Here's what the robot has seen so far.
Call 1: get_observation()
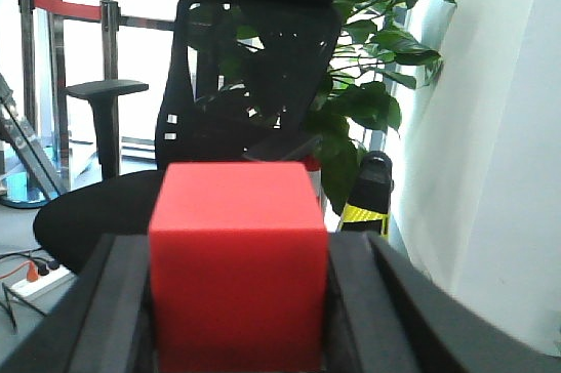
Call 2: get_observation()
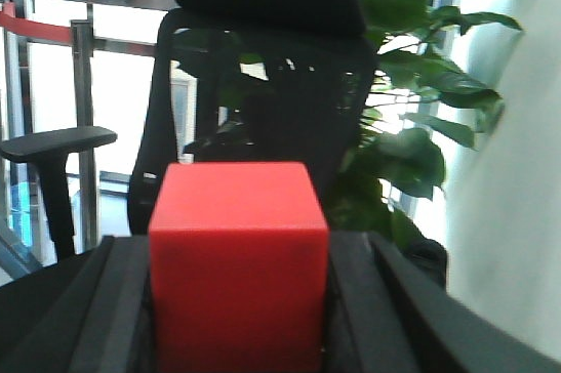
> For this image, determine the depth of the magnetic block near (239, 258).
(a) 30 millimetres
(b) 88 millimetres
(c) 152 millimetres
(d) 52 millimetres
(b)
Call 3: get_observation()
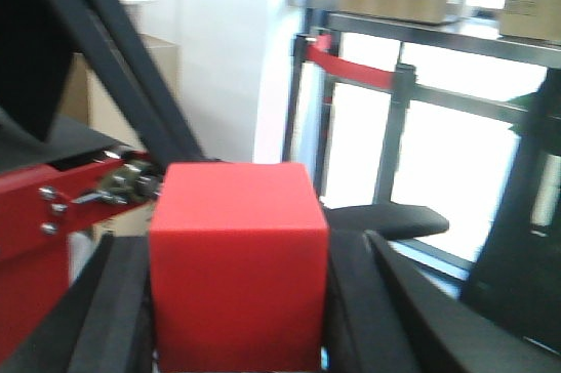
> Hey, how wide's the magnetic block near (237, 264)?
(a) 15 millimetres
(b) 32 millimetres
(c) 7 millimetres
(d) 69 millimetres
(b)
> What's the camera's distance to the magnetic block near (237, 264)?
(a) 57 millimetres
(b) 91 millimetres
(b)
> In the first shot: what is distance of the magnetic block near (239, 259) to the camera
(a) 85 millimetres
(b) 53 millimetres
(a)
